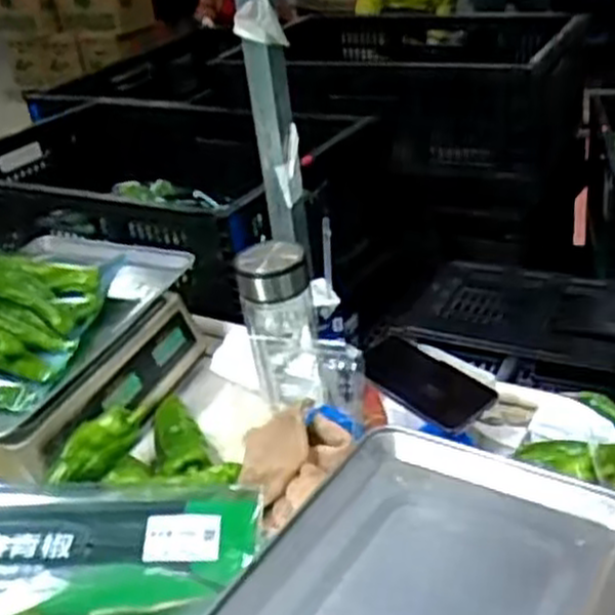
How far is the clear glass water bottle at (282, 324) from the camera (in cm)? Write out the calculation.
Edge pixels: (264, 241), (294, 406)
True span: about 16.3 cm
Span in pixels = sqrt((294 - 264)^2 + (406 - 241)^2) = 168 px
Focal length: about 820 px
Distance = focal length * true span / span in pixels = 820 * 16.3 / 168 = 79.6 cm
